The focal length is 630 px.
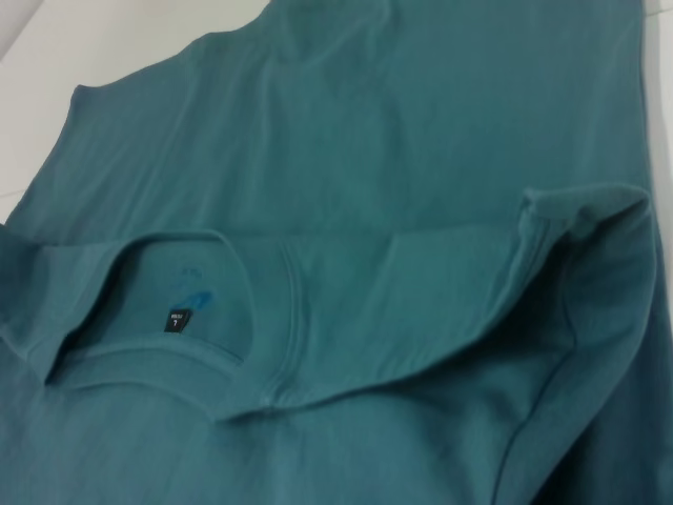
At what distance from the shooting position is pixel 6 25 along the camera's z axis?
0.927 meters

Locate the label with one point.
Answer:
(180,320)

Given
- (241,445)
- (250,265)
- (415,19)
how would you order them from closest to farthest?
(241,445) < (250,265) < (415,19)

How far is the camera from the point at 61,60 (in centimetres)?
77.2

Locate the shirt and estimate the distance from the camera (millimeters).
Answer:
[401,136], 357 millimeters

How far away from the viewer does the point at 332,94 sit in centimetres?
41.5

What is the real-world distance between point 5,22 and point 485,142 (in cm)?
86.9

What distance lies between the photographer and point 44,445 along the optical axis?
363mm

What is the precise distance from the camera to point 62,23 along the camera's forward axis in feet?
2.809

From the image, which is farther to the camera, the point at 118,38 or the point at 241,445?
the point at 118,38

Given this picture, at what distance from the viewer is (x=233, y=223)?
0.390 metres

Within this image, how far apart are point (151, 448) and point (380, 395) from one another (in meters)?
0.128

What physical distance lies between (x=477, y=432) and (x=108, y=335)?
0.250 metres

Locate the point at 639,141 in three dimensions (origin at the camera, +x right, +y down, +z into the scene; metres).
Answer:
(0.127, -0.049, 0.275)

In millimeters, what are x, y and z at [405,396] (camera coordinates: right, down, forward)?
(25, 57, 258)

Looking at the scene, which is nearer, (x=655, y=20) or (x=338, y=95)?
(x=655, y=20)

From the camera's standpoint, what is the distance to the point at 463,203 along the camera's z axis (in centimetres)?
30.5

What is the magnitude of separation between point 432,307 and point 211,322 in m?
0.134

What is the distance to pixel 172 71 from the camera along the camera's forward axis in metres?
0.572
